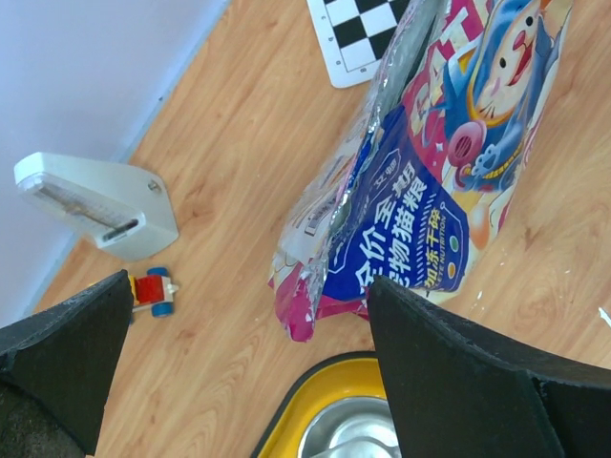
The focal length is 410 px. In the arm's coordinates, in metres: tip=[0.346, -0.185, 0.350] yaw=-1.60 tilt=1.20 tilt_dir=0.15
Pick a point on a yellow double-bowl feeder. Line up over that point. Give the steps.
Yellow double-bowl feeder: pixel (330, 422)
Going straight down, the gripper lands at: (288, 295)
Offset right in the picture ≈ -0.043 m, ignoring height (the point only appears right of the landing spot because of the viewpoint)
Offset up in the picture ≈ -0.094 m
Picture right, in the arm's axes = (cos(yaw), sin(yaw)) = (cos(-1.60), sin(-1.60)) = (-0.029, -1.000)
Picture up, in the arm's axes = (-sin(yaw), cos(yaw)) = (1.000, -0.029)
Move = offset right × picture right + offset up × picture up = -0.043 × (-0.029, -1.000) + (-0.094) × (1.000, -0.029) = (-0.093, 0.046) m
Target = tip + move = (0.346, -0.185) + (-0.093, 0.046) = (0.253, -0.139) m
Length of the move = √((-0.093)² + 0.046²) = 0.104 m
Lined up already (within 0.02 m)? 0.104 ≥ 0.02, so no
